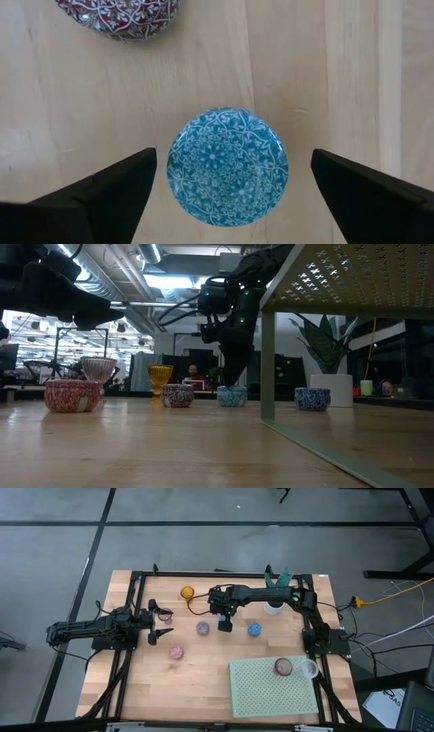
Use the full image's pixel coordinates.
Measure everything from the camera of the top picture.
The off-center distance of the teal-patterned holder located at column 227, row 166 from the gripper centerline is 0.5 cm to the left.
